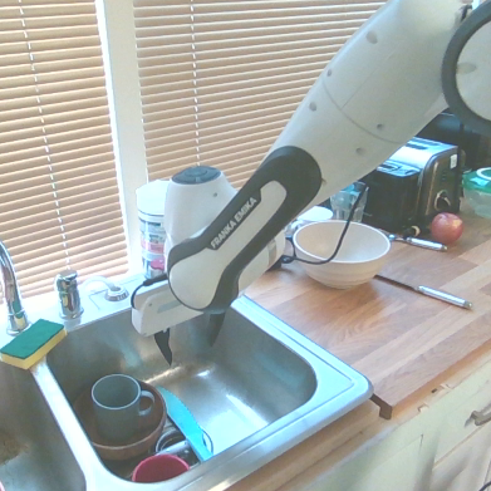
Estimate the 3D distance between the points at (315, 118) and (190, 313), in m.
0.413
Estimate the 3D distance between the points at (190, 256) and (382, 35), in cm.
30.2
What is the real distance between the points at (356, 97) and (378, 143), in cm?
5.1
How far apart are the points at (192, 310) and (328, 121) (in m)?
0.417
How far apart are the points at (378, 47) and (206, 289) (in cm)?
31.0
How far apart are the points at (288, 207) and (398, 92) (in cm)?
14.4
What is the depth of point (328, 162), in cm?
48.0
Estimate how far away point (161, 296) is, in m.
0.741
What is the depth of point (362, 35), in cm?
45.0
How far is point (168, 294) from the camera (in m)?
0.747
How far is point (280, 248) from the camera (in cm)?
66.3
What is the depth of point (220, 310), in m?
0.605
